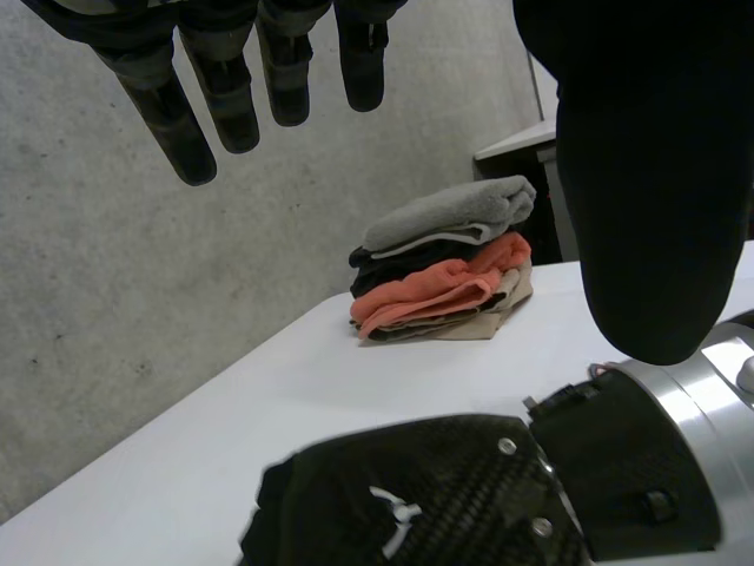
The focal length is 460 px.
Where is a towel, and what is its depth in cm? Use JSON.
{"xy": [496, 203], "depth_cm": 54.8}
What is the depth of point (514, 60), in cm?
231.3
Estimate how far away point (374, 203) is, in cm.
120.1
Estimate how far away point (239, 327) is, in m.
0.828
